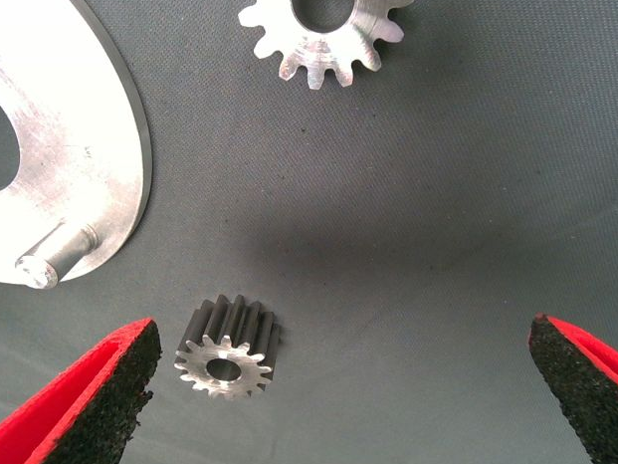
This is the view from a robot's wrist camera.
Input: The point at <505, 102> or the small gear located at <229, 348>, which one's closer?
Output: The point at <505, 102> is in front.
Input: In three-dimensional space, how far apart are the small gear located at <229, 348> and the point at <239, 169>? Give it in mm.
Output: Roughly 71mm in a straight line.
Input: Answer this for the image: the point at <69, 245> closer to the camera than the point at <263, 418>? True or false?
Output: true
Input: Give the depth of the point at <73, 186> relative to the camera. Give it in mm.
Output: The depth is 137mm.
